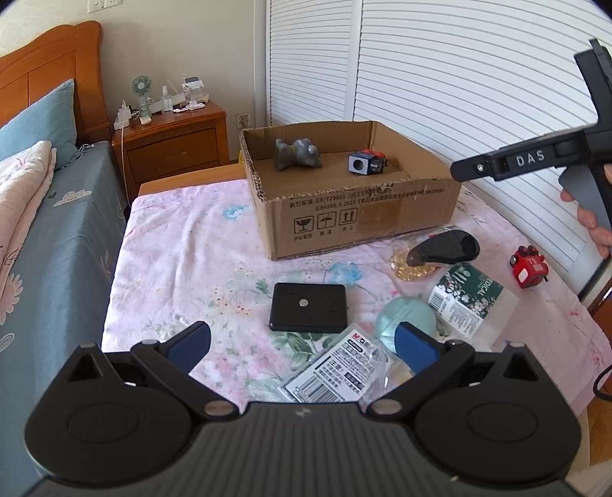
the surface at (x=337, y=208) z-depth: 27.9 centimetres.
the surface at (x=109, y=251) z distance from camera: 63.8 centimetres.
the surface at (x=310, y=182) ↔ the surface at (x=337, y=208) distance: 13.0 centimetres.
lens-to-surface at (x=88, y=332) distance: 36.7 centimetres.
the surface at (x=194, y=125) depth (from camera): 97.3 centimetres.
